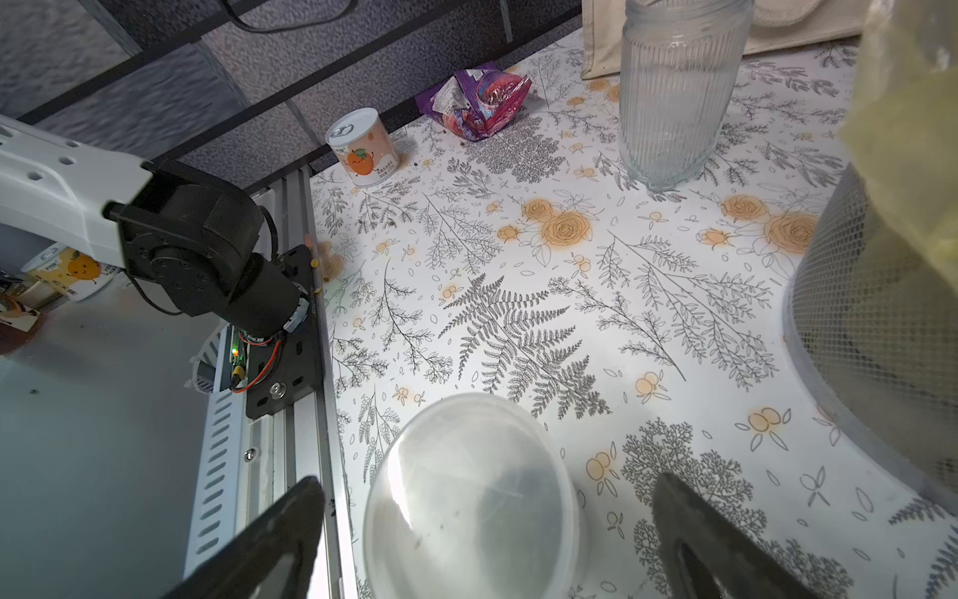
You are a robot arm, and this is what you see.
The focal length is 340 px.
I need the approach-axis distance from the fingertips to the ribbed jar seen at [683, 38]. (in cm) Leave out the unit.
21
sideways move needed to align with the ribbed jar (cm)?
right 13
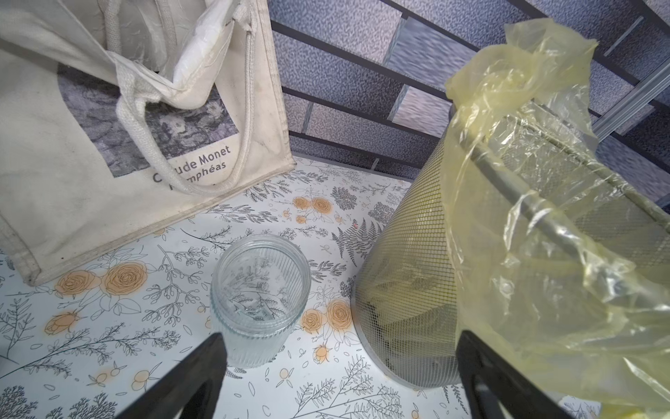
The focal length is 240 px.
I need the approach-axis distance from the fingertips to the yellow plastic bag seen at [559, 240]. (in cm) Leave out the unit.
4
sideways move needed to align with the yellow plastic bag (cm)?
right 11
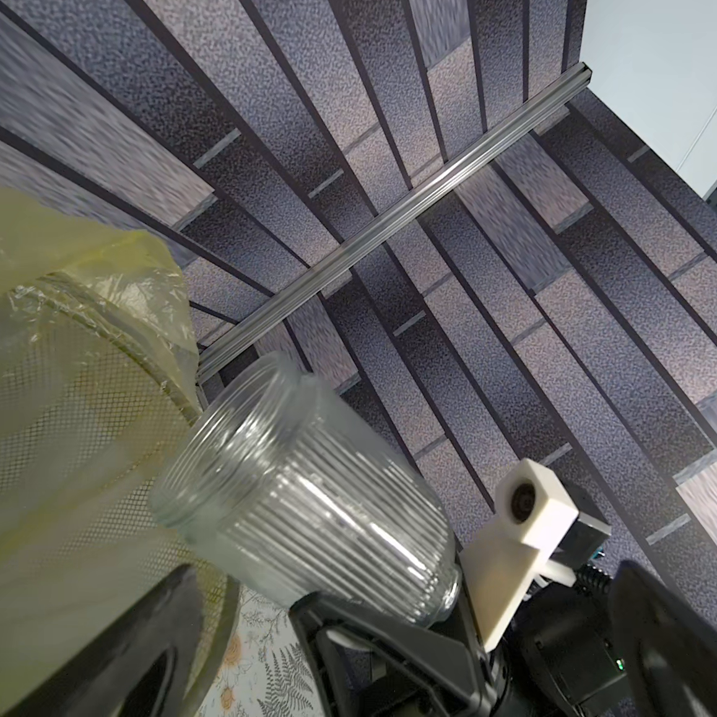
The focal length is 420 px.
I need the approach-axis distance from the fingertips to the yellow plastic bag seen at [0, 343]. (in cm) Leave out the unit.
14
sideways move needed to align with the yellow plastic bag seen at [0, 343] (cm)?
left 22
